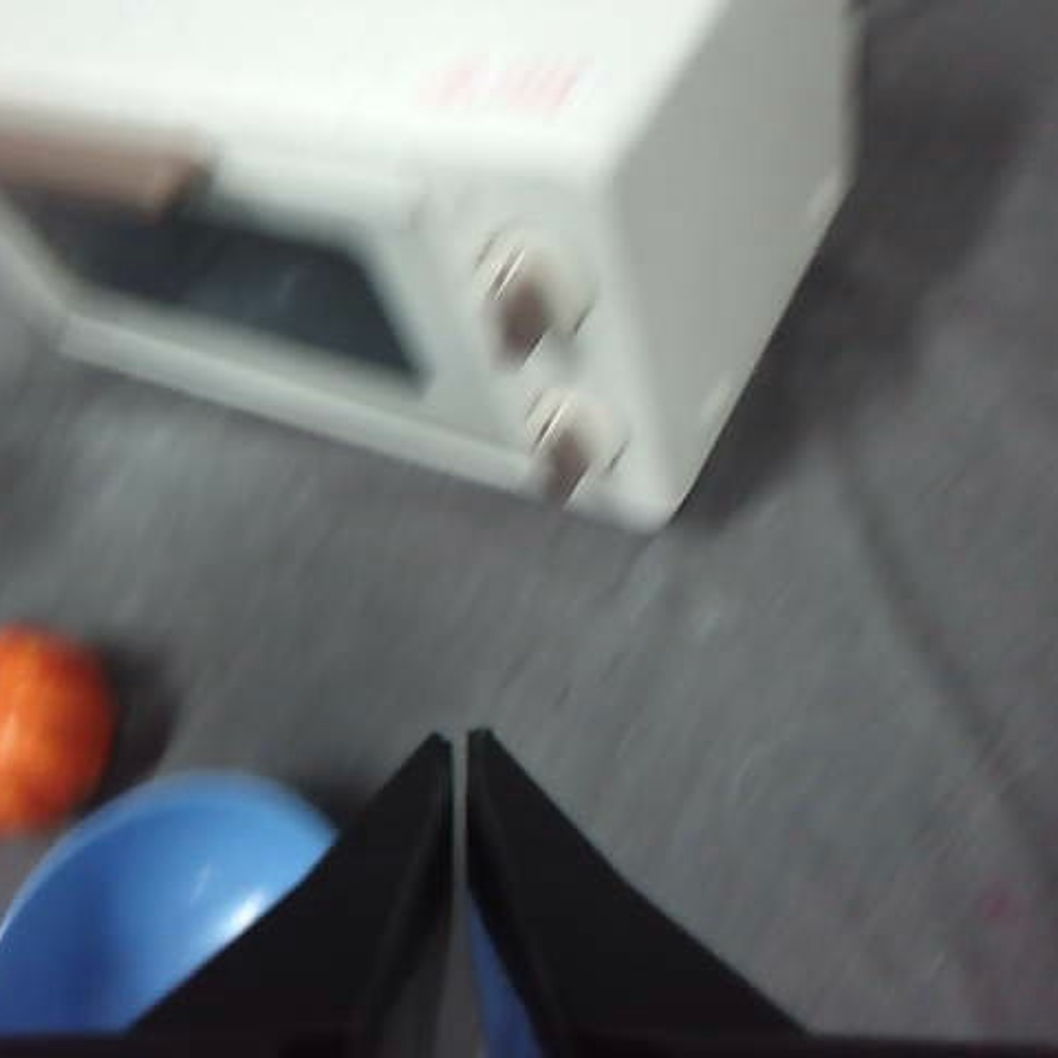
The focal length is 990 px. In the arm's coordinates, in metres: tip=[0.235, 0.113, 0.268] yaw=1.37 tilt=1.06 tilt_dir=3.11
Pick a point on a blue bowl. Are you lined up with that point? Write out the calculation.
Blue bowl: pixel (150, 900)
Where the gripper would land, going straight down: below the picture
Error right in the picture ≈ -0.181 m
Error up in the picture ≈ 0.065 m
Picture right, in the arm's axes = (cos(yaw), sin(yaw)) = (cos(1.37), sin(1.37)) = (0.199, 0.980)
Picture up, in the arm's axes = (-sin(yaw), cos(yaw)) = (-0.980, 0.199)
Move = error right × picture right + error up × picture up = -0.181 × (0.199, 0.980) + 0.065 × (-0.980, 0.199) = (-0.100, -0.164) m
Target = tip + move = (0.235, 0.113) + (-0.100, -0.164) = (0.135, -0.051) m
Length of the move = √((-0.100)² + (-0.164)²) = 0.192 m
Lined up (within 0.02 m)? 0.192 ≥ 0.02, so no
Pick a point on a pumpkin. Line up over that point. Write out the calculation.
Pumpkin: pixel (5, 732)
Where the gripper would land, going straight down: below the picture
Error right in the picture ≈ -0.234 m
Error up in the picture ≈ 0.122 m
Picture right, in the arm's axes = (cos(yaw), sin(yaw)) = (cos(1.37), sin(1.37)) = (0.199, 0.980)
Picture up, in the arm's axes = (-sin(yaw), cos(yaw)) = (-0.980, 0.199)
Move = error right × picture right + error up × picture up = -0.234 × (0.199, 0.980) + 0.122 × (-0.980, 0.199) = (-0.166, -0.205) m
Target = tip + move = (0.235, 0.113) + (-0.166, -0.205) = (0.069, -0.092) m
Length of the move = √((-0.166)² + (-0.205)²) = 0.264 m
Lined up to begin with (within 0.02 m)? 0.264 ≥ 0.02, so no
